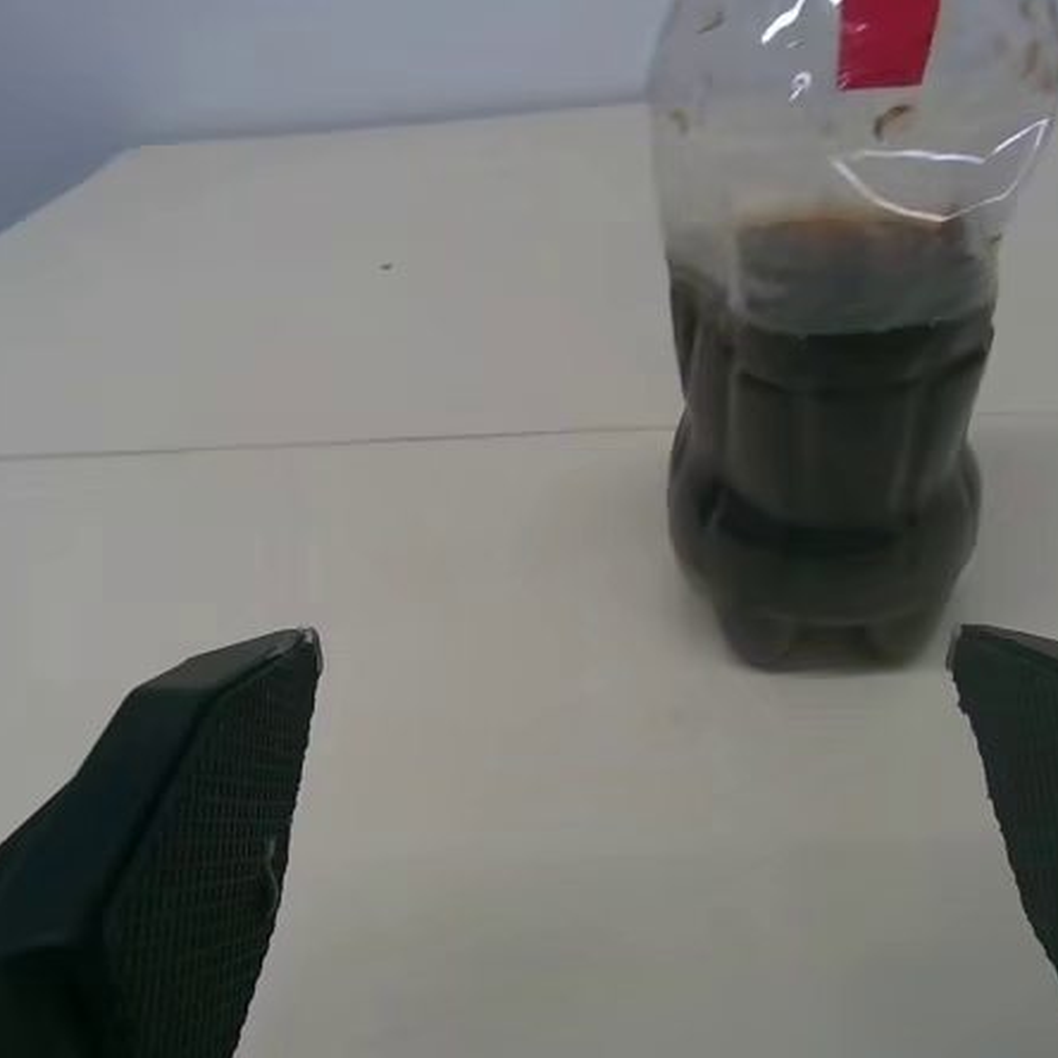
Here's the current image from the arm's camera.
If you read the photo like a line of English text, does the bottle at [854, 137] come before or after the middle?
After.
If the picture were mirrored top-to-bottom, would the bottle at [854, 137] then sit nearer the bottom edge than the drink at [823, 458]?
Yes.
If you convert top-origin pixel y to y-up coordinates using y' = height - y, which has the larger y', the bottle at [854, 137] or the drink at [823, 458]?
The bottle.
